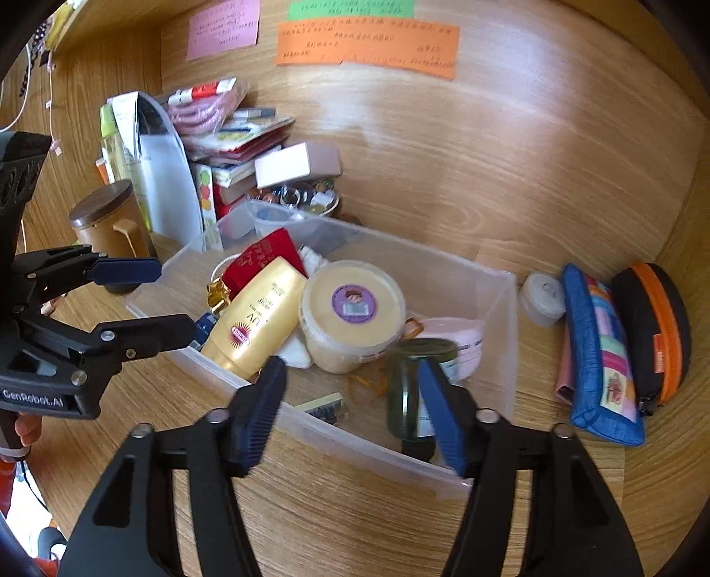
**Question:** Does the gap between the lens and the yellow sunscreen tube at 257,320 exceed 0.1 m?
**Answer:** yep

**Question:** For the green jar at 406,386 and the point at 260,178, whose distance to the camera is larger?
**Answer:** the point at 260,178

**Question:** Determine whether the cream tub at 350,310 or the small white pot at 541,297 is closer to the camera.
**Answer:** the cream tub

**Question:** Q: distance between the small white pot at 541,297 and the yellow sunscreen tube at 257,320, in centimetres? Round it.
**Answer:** approx. 29 cm

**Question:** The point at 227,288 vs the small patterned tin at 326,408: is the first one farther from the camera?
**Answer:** yep

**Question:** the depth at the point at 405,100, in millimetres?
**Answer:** approx. 227 mm

